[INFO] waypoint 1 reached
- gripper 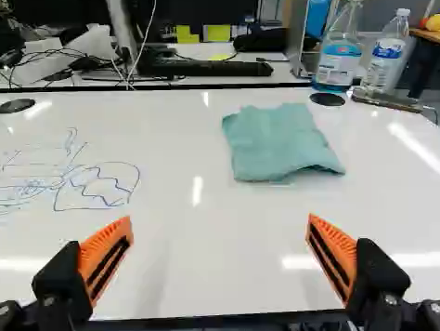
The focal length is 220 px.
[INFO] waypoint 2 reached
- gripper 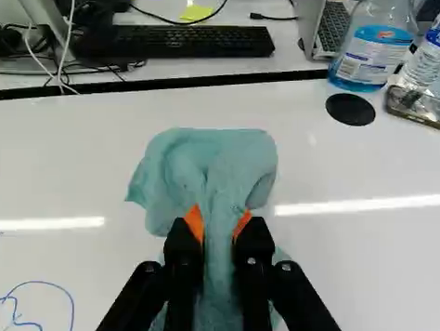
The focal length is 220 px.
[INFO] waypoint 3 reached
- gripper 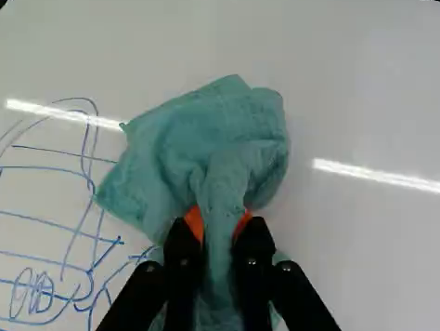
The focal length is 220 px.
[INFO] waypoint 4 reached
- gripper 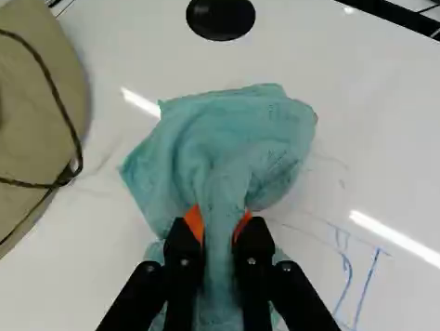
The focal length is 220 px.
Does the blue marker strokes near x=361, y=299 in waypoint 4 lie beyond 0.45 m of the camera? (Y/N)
N

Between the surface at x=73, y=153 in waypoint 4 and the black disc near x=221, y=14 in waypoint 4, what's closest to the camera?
the surface at x=73, y=153 in waypoint 4

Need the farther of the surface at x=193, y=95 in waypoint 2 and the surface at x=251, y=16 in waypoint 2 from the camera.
the surface at x=251, y=16 in waypoint 2

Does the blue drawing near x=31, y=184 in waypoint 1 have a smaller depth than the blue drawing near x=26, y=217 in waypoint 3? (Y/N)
N

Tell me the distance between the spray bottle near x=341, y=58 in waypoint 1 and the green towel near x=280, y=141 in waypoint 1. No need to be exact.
0.37 m

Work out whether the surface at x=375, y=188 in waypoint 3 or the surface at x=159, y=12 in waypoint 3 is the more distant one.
the surface at x=159, y=12 in waypoint 3

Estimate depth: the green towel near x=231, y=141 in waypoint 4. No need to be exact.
0.15 m

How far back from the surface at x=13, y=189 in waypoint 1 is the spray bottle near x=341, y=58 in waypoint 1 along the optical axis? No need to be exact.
0.26 m

